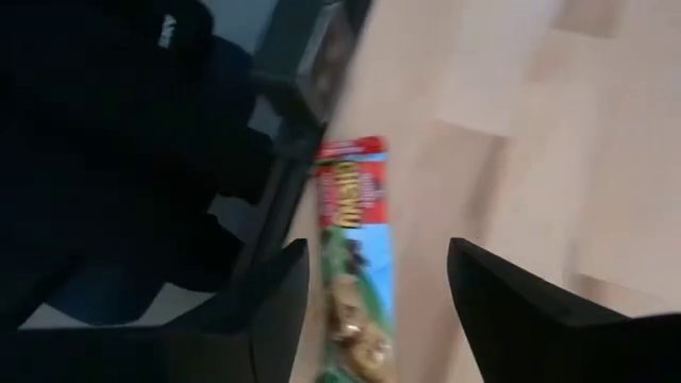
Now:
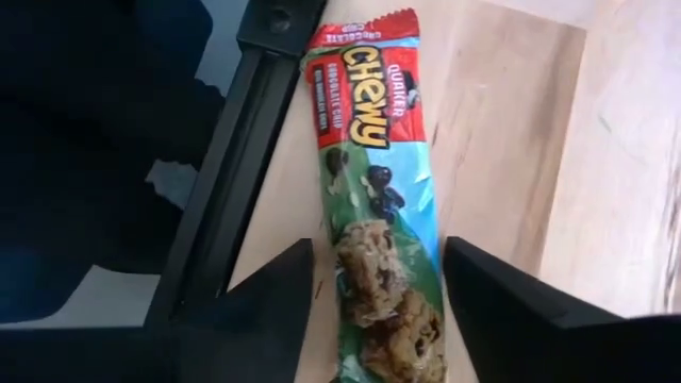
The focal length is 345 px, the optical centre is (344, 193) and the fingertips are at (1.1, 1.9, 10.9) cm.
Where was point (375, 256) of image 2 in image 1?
[345, 297]
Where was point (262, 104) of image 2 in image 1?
[286, 193]
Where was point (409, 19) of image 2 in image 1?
[377, 142]
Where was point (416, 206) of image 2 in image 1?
[378, 266]
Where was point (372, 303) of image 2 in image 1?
[340, 327]
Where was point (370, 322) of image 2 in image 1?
[342, 338]
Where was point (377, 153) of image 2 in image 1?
[352, 231]
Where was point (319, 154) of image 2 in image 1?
[317, 228]
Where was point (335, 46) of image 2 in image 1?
[332, 157]
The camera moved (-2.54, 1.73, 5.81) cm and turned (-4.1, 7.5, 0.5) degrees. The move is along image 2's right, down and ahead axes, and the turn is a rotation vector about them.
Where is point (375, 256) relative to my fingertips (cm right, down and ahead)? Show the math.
Same point in image 1: (345, 297)
Lens distortion: small
Without the rotation = (345, 297) rotated by (4.1, -7.5, -0.5) degrees = (301, 271)
Parallax in x = 301 - 375 = -74 px
Pixels from centre = 301 - 344 = -43 px
Depth = (focal length * move right - pixels from centre * move ahead) / parallax = (345 * (-2.54) - (-43) * 5.81) / (-74) = (-876.3 - (-249.83)) / (-74) = -626.47 / (-74) = 8.5 cm
Right of the camera = (x - centre x) * depth / focal length = (375 - 344) * 8.5 / 345 = 0.8 cm
Down from the camera = (y - centre y) * depth / focal length = (256 - 193) * 8.5 / 345 = 1.6 cm
From the fingertips = (right, down, depth) - fingertips = (0.8, 1.6, 8.5) - (1.1, 1.9, 10.9) = (-0.3, -0.3, -2.4) cm
Is that point where the fingertips would close? maybe
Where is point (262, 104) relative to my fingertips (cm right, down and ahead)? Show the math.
Same point in image 1: (286, 193)
Lens distortion: small
Without the rotation = (286, 193) rotated by (4.1, -7.5, -0.5) degrees = (238, 169)
Parallax in y = 169 - 104 = 65 px
Pixels from centre = 169 - 193 = -24 px
Depth = (focal length * move down - pixels from centre * move ahead) / parallax = (345 * 1.73 - (-24) * 5.81) / 65 = (596.85 - (-139.44)) / 65 = 736.29 / 65 = 11.3 cm
Right of the camera = (x - centre x) * depth / focal length = (262 - 344) * 11.3 / 345 = -2.7 cm
Down from the camera = (y - centre y) * depth / focal length = (104 - 193) * 11.3 / 345 = -2.9 cm
From the fingertips = (right, down, depth) - fingertips = (-2.7, -2.9, 11.3) - (1.1, 1.9, 10.9) = (-3.8, -4.8, 0.4) cm
Is that point where the fingertips would close? no
